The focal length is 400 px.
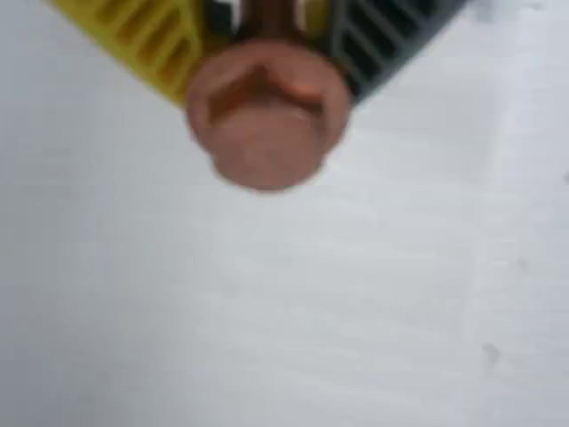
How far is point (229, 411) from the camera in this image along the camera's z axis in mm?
292

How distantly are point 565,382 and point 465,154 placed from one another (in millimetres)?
167

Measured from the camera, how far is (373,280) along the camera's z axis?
290 millimetres

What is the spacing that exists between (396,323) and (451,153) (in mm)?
130

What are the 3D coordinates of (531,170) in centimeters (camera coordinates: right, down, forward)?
(17.6, -3.1, 28.7)

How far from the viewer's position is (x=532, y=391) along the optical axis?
0.872ft

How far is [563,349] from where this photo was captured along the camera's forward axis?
267 millimetres

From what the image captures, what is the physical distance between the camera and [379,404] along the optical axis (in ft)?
0.91

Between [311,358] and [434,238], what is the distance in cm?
12.3

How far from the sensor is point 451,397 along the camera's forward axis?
27.2 cm

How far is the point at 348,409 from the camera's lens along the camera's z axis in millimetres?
281

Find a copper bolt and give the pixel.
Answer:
[265,116]

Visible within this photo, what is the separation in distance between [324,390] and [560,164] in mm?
231

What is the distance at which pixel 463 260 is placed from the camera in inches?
11.20

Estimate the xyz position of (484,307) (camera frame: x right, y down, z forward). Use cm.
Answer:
(13.8, 6.5, 27.8)
